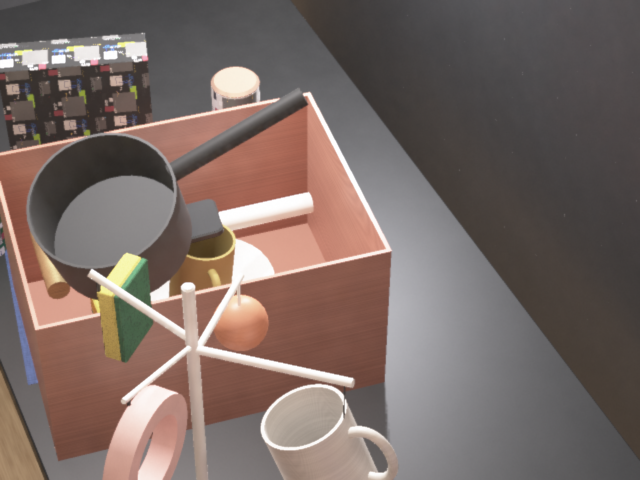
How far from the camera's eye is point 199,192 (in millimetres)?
1993

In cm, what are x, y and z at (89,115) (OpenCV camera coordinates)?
(-28.4, -15.3, 191.9)

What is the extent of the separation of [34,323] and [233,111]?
0.414 meters

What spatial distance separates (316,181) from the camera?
199.2 centimetres

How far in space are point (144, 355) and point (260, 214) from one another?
268 mm

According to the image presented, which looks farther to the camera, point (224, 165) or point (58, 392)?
point (224, 165)

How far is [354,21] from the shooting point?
2448 mm

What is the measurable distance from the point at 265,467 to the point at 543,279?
0.505 m

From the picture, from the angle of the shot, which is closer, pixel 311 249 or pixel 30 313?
pixel 30 313

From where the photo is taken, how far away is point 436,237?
81.77 inches

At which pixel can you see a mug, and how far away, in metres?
(331, 452), 1.443 metres

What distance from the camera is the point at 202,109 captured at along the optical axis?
2.272 m

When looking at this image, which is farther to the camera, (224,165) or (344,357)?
(224,165)

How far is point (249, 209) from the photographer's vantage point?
1904 millimetres

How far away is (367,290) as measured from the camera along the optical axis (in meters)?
1.770

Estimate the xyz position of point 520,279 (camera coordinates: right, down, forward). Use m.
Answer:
(0.276, 0.054, 2.146)

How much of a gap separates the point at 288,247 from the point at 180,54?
460 mm

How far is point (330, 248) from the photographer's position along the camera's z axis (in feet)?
6.547

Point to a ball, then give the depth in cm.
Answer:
(242, 324), 155.6 cm
